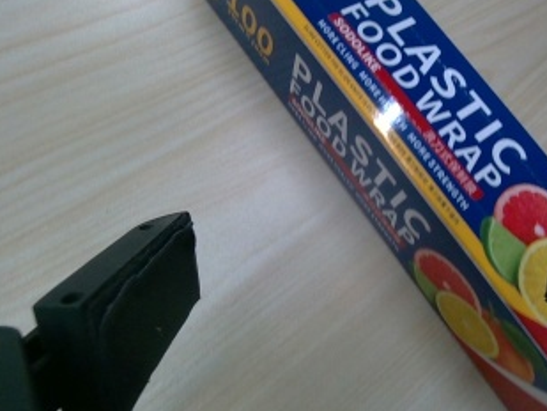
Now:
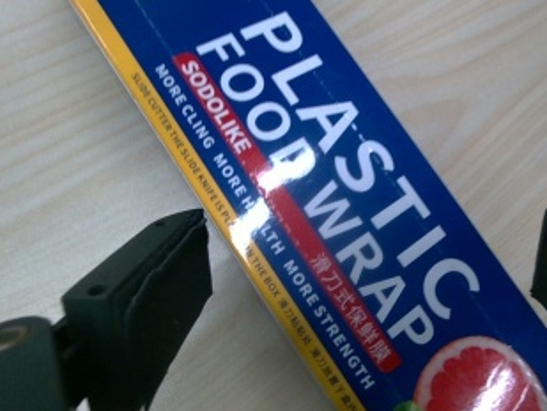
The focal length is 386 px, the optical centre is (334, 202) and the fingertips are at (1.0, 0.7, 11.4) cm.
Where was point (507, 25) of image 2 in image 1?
[519, 17]
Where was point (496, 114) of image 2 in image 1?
[516, 80]
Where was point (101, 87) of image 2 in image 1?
[231, 57]
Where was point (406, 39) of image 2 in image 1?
[446, 26]
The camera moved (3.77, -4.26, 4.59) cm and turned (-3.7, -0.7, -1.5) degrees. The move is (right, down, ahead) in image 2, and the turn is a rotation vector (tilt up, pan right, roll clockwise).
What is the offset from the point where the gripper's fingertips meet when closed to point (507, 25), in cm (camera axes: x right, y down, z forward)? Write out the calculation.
Same point in image 1: (519, 17)
Lens distortion: small
With the camera's turn undone = (519, 17) rotated by (3.7, 0.7, 1.5) degrees = (537, -11)
Disparity in y = -11 - 25 = -36 px
Pixels from centre = -11 - 202 = -213 px
Depth = (focal length · move down - pixels from centre · move ahead) / disparity = (386 · (-4.26) - (-213) · 4.59) / (-36) = (-1644.36 - (-977.67)) / (-36) = -666.69 / (-36) = 18.5 cm
Right of the camera = (x - centre x) · depth / focal length = (507 - 334) · 18.5 / 386 = 8.3 cm
Down from the camera = (y - centre y) · depth / focal length = (25 - 202) · 18.5 / 386 = -8.5 cm
Offset = (right, down, depth) - fingertips = (8.3, -8.5, 18.5) - (1.0, 0.7, 11.4) = (7.3, -9.2, 7.1) cm
If I closed now, would that point be between the fingertips? no
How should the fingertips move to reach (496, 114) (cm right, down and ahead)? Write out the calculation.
Same point in image 1: (516, 80)
Lens distortion: small
With the camera's turn undone = (516, 80) rotated by (3.7, 0.7, 1.5) degrees = (530, 56)
Disparity in y = 56 - 114 = -58 px
Pixels from centre = 56 - 202 = -146 px
Depth = (focal length · move down - pixels from centre · move ahead) / disparity = (386 · (-4.26) - (-146) · 4.59) / (-58) = (-1644.36 - (-670.14)) / (-58) = -974.22 / (-58) = 16.8 cm
Right of the camera = (x - centre x) · depth / focal length = (496 - 334) · 16.8 / 386 = 7.1 cm
Down from the camera = (y - centre y) · depth / focal length = (114 - 202) · 16.8 / 386 = -3.8 cm
Offset = (right, down, depth) - fingertips = (7.1, -3.8, 16.8) - (1.0, 0.7, 11.4) = (6.1, -4.5, 5.4) cm
If I closed now, would that point be between the fingertips? no
